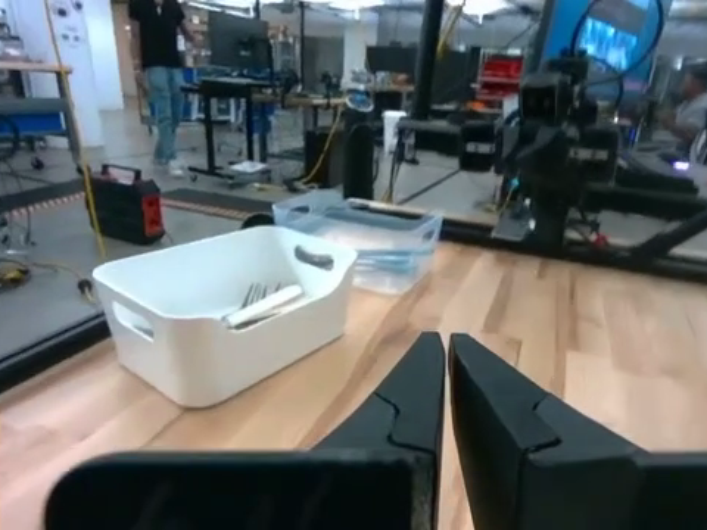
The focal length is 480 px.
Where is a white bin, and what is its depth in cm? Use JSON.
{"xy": [174, 287], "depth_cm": 44.1}
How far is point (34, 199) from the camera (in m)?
3.440
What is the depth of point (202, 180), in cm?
442.4
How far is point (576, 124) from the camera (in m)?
0.554
